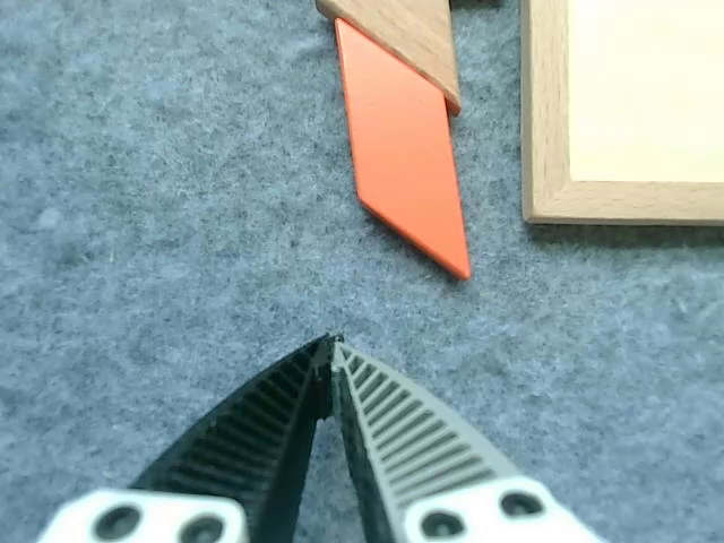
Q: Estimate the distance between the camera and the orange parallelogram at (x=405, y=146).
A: 5.0 in.
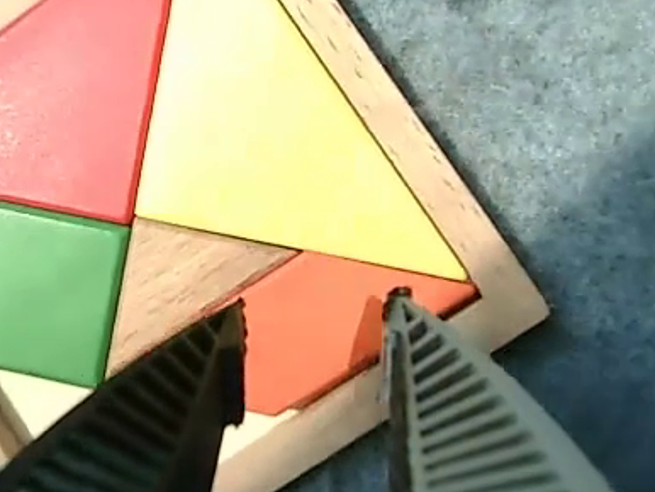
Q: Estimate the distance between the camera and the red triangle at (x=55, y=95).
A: 6.1 in.
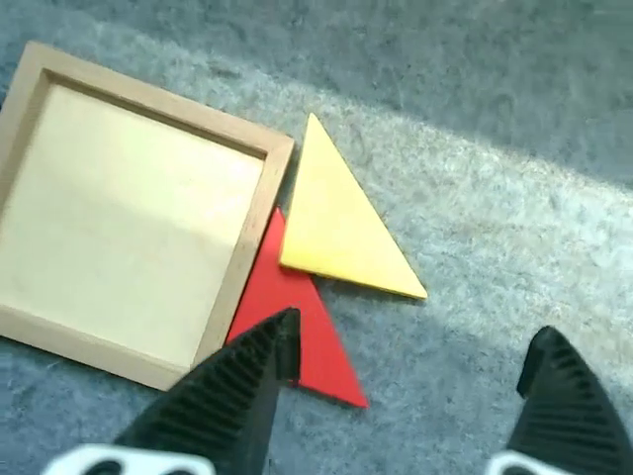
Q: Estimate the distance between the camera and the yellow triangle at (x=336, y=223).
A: 7.7 in.
